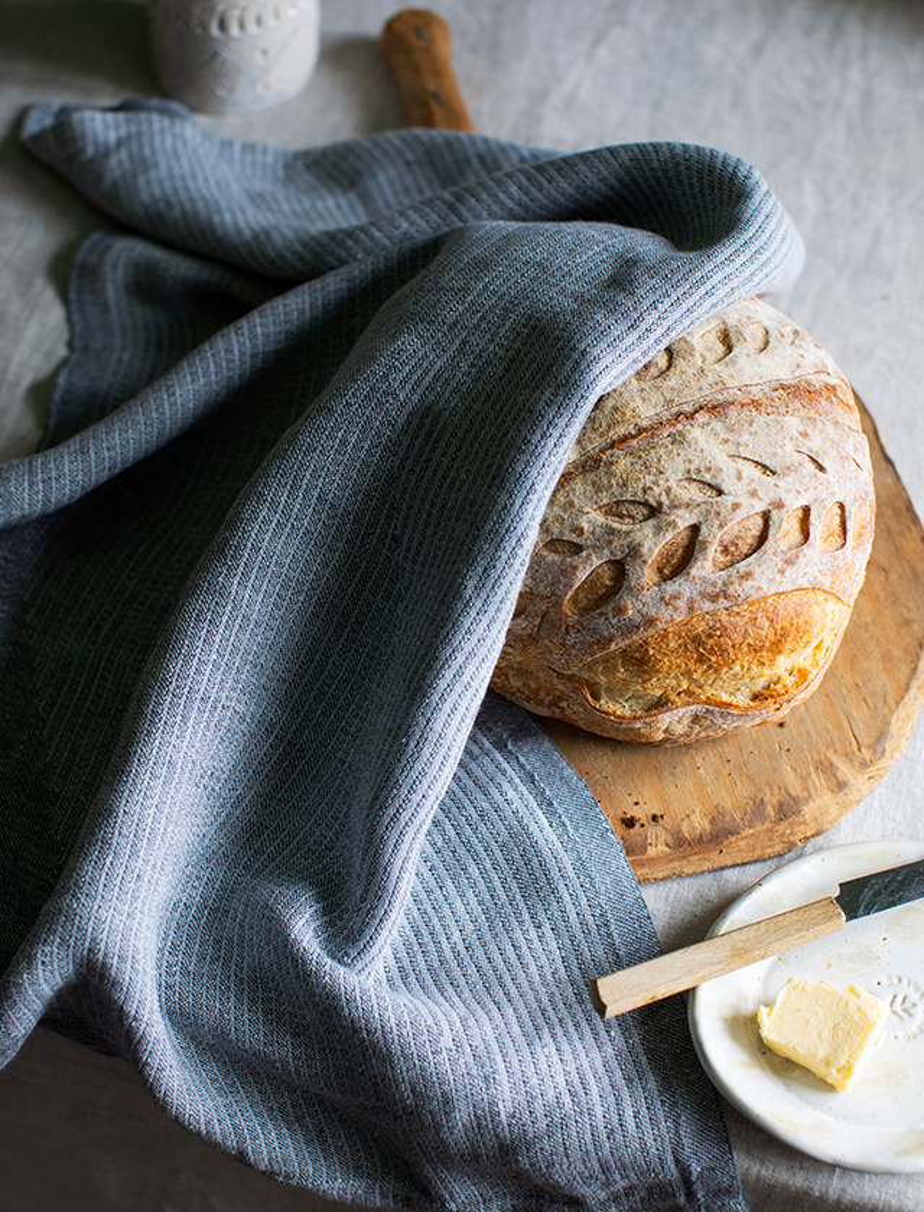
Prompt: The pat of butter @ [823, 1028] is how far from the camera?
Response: The depth is 64.7 cm.

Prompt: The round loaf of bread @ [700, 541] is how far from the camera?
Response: The depth is 66.7 cm.

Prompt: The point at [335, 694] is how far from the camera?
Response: The depth is 69.5 cm.

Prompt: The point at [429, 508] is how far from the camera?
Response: The depth is 67.8 cm.

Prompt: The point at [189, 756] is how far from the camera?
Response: The depth is 66.8 cm.

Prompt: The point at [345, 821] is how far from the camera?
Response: The depth is 68.3 cm.

